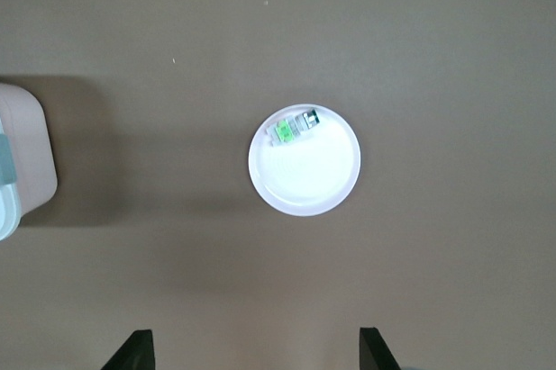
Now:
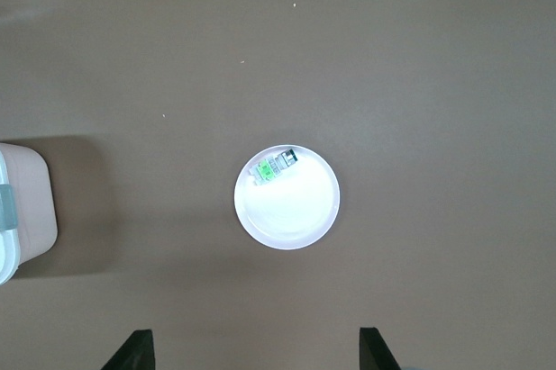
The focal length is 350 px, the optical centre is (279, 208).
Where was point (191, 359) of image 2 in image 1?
[195, 313]
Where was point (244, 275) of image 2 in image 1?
[253, 238]
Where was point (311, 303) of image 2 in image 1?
[318, 269]
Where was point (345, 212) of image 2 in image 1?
[364, 180]
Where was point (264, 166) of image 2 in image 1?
[283, 128]
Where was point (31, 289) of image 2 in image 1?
[32, 237]
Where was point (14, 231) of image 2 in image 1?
[13, 186]
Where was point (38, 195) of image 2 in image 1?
[35, 143]
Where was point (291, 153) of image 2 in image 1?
[313, 114]
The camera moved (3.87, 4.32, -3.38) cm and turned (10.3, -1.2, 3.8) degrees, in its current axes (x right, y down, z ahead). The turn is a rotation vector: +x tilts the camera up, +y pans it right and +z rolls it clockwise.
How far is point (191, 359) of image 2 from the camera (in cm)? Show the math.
Same point in image 1: (195, 313)
Lens distortion: small
With the camera's turn undone = (195, 313) rotated by (-10.3, 1.2, -3.8) degrees = (206, 391)
Shift in y = 391 - 359 = 32 px
Pixels from centre = 391 - 208 = 183 px
Depth = (focal length · move down - pixels from centre · move ahead) / shift = (350 · 4.32 - 183 · (-3.38)) / 32 = (1512 - (-618.54)) / 32 = 2130.54 / 32 = 66.6 cm
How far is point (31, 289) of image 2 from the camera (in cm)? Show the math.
Same point in image 1: (32, 237)
Lens distortion: small
With the camera's turn undone = (32, 237) rotated by (-10.3, 1.2, -3.8) degrees = (39, 318)
Shift in y = 318 - 289 = 29 px
Pixels from centre = 318 - 208 = 110 px
Depth = (focal length · move down - pixels from centre · move ahead) / shift = (350 · 4.32 - 110 · (-3.38)) / 29 = (1512 - (-371.8)) / 29 = 1883.8 / 29 = 65.0 cm
